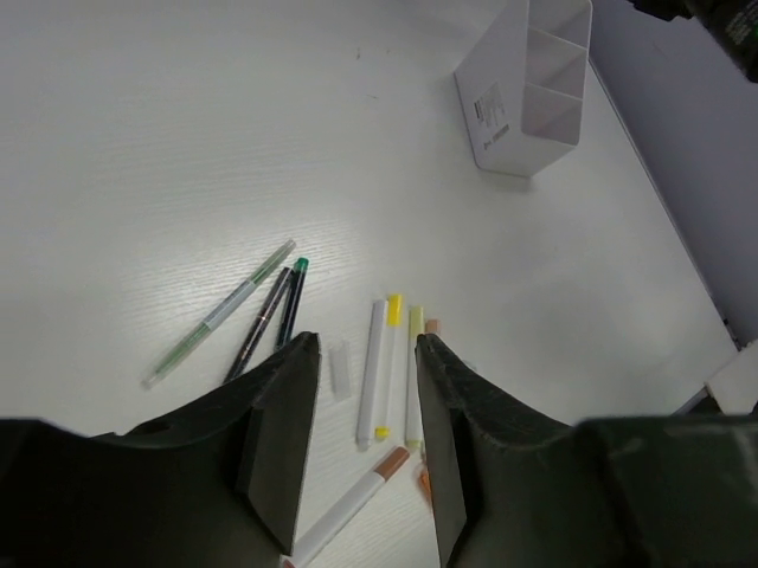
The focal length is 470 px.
### Which of the white marker at (367, 419) or the pen at (251, 283) leaves more empty space between itself and the top of the image?
the white marker

### Suppose an object were set at the exact midpoint of the pen at (251, 283) and the white marker at (367, 419). Would it show up left of the pen at (251, 283) in the image?
no

### If y increases upward from the bottom of the image, is the y of the pen at (251, 283) minus the y of the white marker at (367, 419) negative or positive?
positive

